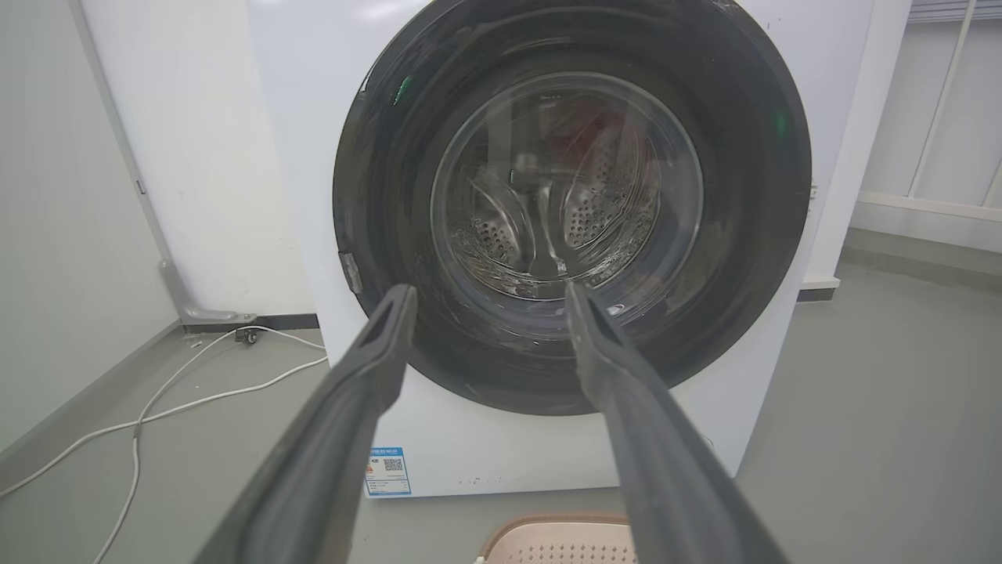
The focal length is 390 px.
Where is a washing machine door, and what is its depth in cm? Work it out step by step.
Pixel: (751, 189)
Edges: (333, 207), (807, 207)
Apparent size = 807 - 333 = 474 px
Physical size ≈ 48.7 cm
Distance = focal length · physical size / apparent size = 390 · 48.7 / 474 = 40.1 cm
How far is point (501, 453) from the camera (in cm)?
58.8
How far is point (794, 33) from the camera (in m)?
0.358
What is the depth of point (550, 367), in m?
0.489
